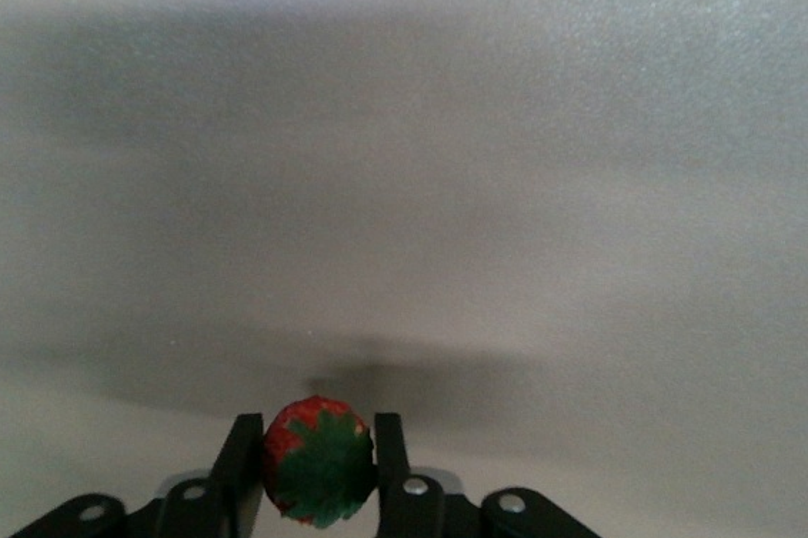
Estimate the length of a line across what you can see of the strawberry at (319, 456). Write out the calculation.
Actual size ≈ 3.3 cm
Edge pixels: (319, 397), (319, 527)
Size in the image = 527 - 397 = 130 px
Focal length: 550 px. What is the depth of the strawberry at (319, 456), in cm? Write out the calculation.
Distance = focal length · actual size / size in the image = 550 · 3.3 / 130 = 14.0 cm
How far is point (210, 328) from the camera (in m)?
0.174
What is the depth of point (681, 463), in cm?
16.3
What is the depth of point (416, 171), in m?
0.144
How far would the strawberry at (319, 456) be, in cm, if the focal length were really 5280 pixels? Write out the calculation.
Distance = focal length · actual size / size in the image = 5280 · 3.3 / 130 = 134.0 cm
